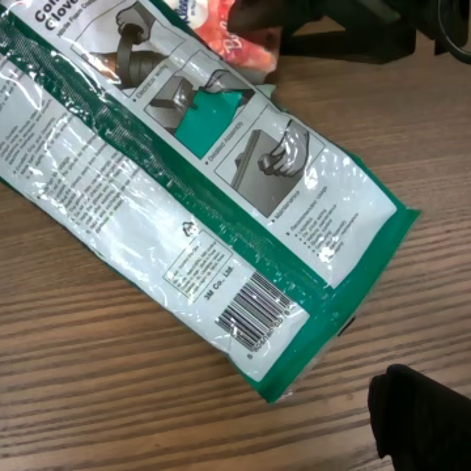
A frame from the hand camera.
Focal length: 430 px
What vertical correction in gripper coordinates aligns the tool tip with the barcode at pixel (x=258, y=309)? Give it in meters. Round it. 0.07 m down
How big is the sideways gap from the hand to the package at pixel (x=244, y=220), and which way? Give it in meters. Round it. 0.03 m to the right
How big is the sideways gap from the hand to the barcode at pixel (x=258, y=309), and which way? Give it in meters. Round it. 0.04 m to the right
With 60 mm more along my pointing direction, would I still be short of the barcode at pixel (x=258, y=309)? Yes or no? yes
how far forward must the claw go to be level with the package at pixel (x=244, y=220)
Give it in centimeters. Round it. 14 cm
